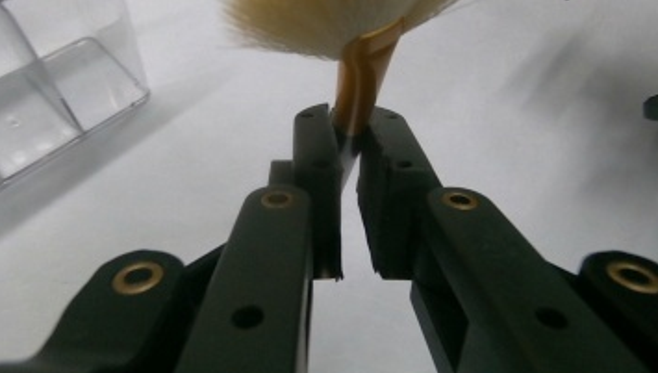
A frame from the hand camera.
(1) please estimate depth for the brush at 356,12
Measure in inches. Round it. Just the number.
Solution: 3
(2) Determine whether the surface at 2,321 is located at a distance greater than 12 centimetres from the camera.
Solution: Yes.
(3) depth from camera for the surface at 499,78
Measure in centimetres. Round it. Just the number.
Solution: 28
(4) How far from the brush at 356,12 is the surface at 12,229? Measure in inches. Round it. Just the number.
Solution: 7
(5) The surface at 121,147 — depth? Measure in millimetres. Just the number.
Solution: 208
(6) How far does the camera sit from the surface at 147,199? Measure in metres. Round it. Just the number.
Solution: 0.20
